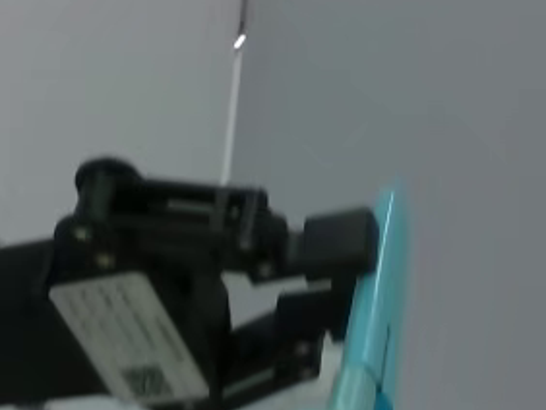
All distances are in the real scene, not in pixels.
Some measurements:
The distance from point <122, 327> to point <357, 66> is 531 mm.
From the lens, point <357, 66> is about 856 mm away.
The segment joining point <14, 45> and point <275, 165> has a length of 222 mm.
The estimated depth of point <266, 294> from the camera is 922 mm.
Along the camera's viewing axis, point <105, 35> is 922 mm out.
